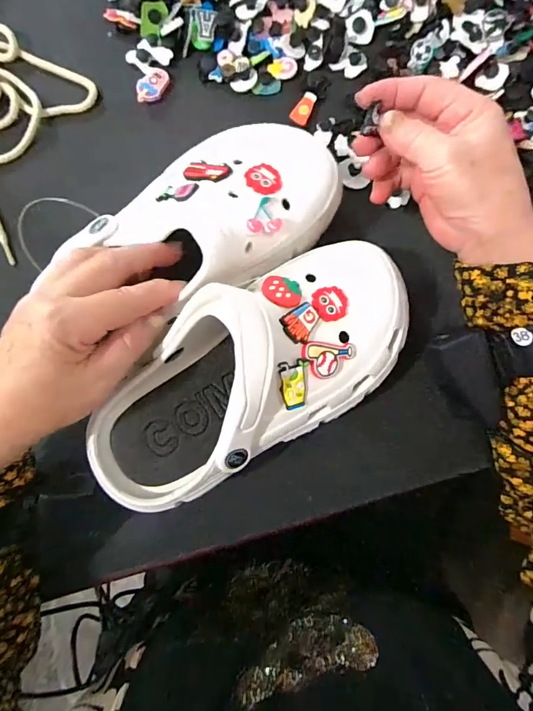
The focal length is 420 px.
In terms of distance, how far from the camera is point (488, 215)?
256mm

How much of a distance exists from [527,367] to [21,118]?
1.496 feet

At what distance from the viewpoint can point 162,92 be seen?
14.73 inches

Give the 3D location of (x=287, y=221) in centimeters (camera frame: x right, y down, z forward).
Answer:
(1.4, -8.7, 27.3)

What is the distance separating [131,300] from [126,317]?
0.033 feet

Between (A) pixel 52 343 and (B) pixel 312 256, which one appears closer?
(A) pixel 52 343

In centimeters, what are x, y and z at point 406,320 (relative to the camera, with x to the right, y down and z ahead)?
(9.8, -2.5, 29.5)

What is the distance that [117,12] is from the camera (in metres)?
0.378

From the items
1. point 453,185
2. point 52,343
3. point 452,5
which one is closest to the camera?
point 52,343

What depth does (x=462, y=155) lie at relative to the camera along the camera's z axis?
248mm

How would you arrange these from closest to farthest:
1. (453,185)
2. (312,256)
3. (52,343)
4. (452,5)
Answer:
(52,343)
(453,185)
(312,256)
(452,5)

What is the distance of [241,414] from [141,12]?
0.371 m

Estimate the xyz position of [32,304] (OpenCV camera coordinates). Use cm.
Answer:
(-12.4, -2.7, 22.4)

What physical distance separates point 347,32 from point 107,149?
0.789 feet

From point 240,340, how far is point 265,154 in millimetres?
136

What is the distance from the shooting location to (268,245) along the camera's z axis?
0.273m

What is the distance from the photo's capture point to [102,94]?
0.378 m

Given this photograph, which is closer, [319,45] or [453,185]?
[453,185]

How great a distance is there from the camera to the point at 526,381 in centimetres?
28.8

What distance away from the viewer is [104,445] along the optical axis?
273 mm

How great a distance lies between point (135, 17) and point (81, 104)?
0.093m

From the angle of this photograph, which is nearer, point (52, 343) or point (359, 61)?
point (52, 343)

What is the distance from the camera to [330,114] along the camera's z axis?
371 mm
